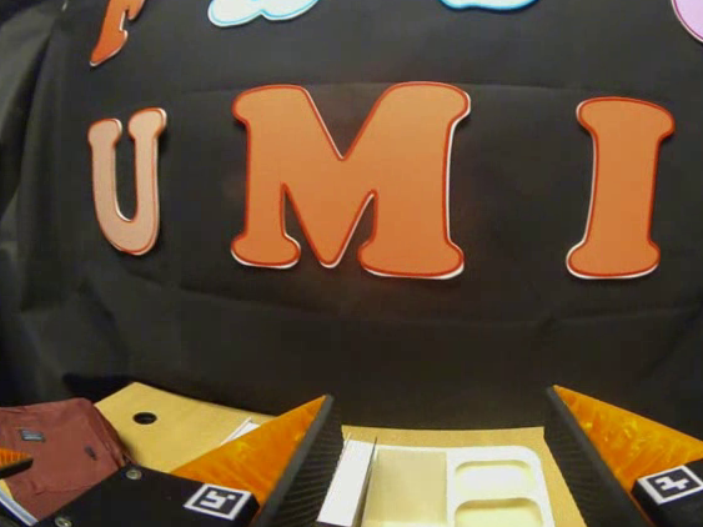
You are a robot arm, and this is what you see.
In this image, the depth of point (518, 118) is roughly 0.48m.
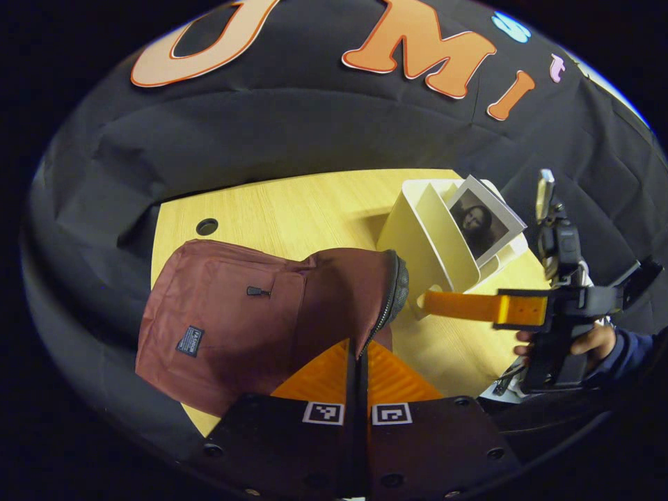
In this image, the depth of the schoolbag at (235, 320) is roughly 0.30m.
